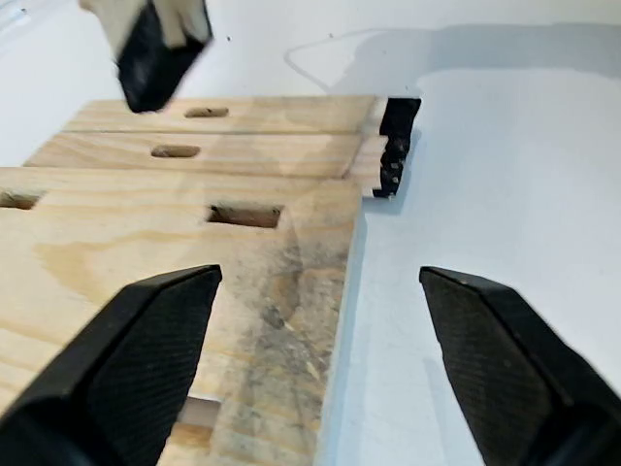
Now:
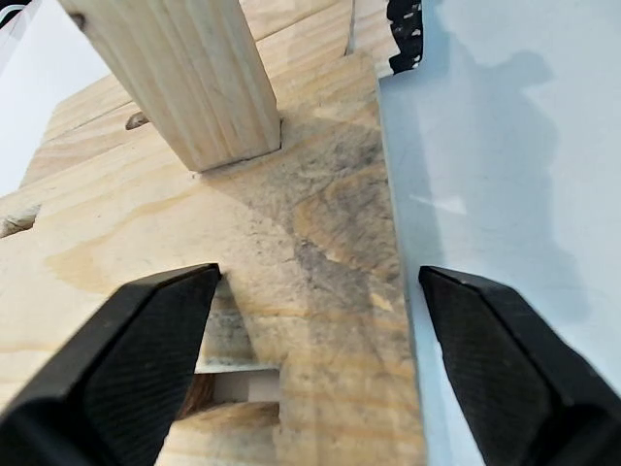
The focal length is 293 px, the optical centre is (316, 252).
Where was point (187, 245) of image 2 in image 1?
hidden
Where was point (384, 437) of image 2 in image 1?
out of view
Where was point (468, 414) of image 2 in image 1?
on the gripper
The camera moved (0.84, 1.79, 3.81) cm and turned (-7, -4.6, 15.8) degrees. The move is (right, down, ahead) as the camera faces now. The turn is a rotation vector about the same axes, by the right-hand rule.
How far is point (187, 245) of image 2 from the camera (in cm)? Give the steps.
Same point in image 1: hidden, so can't triangulate
Depth by eye ≈ 11.2 cm
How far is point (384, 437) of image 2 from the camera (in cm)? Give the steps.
Same point in image 1: out of view, so can't triangulate
Depth by eye ≈ 7.1 cm
